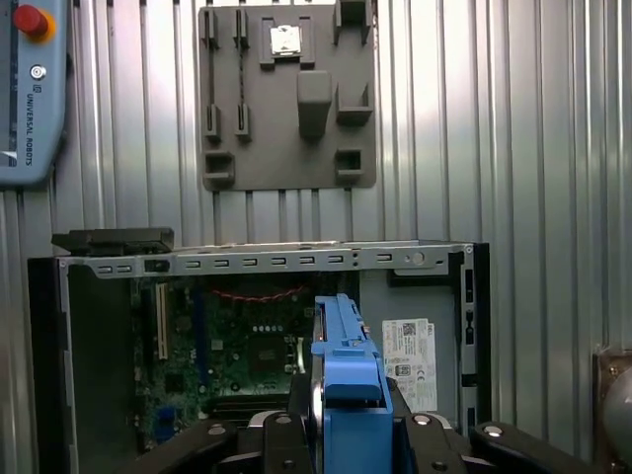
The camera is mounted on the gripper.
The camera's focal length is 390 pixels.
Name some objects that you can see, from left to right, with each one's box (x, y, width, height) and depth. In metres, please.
black plastic part: [28, 258, 43, 216], 0.300 m
black plastic part: [51, 227, 123, 30], 0.316 m
black plastic part: [118, 420, 119, 54], 0.095 m
green motherboard: [132, 273, 222, 179], 0.455 m
black plastic part: [199, 10, 20, 39], 0.439 m
black plastic part: [203, 150, 32, 38], 0.441 m
black plastic part: [204, 104, 17, 39], 0.439 m
black plastic part: [232, 9, 17, 39], 0.436 m
black plastic part: [235, 103, 17, 39], 0.442 m
black plastic part: [263, 413, 51, 61], 0.094 m
silver metal chip: [271, 25, 30, 31], 0.448 m
black plastic part: [296, 71, 37, 69], 0.326 m
black plastic part: [299, 16, 17, 53], 0.450 m
black plastic part: [335, 149, 28, 36], 0.447 m
black plastic part: [336, 83, 37, 44], 0.442 m
black plastic part: [405, 415, 62, 59], 0.095 m
black plastic part: [470, 422, 131, 52], 0.097 m

